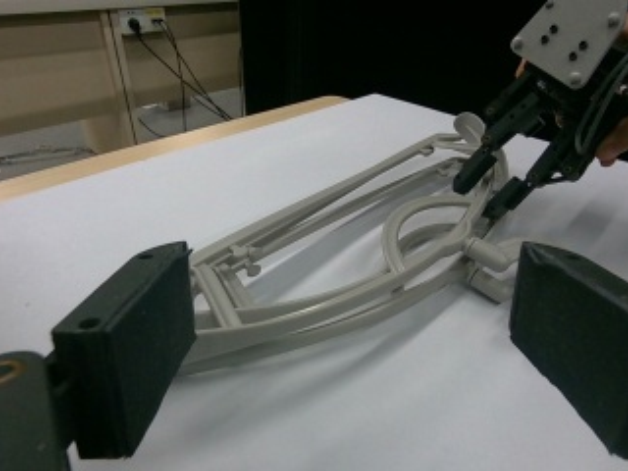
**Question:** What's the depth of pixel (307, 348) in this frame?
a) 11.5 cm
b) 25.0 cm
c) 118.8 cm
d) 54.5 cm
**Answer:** b

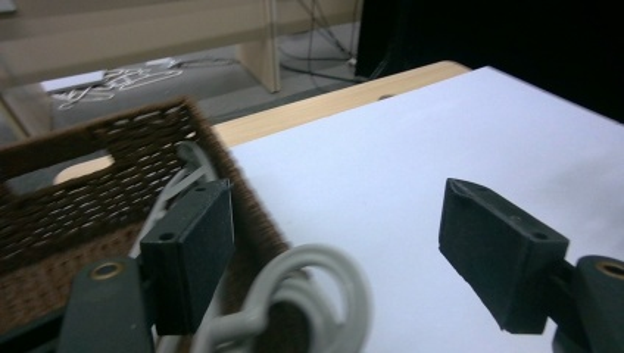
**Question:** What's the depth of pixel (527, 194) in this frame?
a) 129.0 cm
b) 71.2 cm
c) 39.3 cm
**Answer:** c

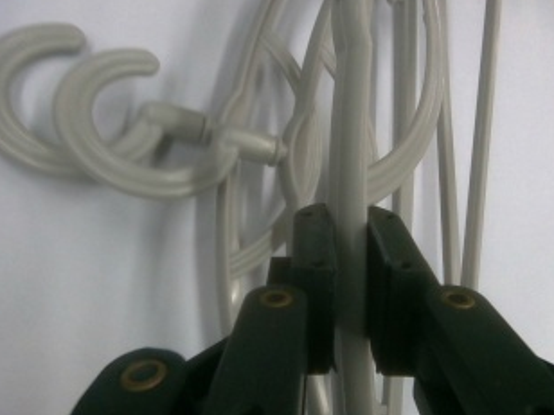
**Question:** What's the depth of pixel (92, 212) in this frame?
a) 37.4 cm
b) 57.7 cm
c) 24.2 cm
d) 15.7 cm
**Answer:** d

